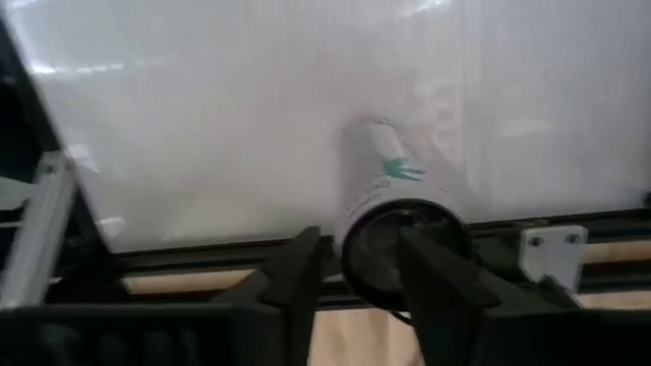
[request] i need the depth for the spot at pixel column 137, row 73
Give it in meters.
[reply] From the lens, the spot at pixel column 137, row 73 is about 0.233 m away.
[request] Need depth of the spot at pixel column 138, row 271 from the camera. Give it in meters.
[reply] Seen from the camera, the spot at pixel column 138, row 271 lies at a depth of 0.275 m.
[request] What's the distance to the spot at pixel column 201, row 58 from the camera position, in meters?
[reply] In this image, the depth of the spot at pixel column 201, row 58 is roughly 0.227 m.
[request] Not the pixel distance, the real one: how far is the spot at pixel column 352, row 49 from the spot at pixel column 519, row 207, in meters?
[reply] The straight-line distance between the spot at pixel column 352, row 49 and the spot at pixel column 519, row 207 is 0.169 m.
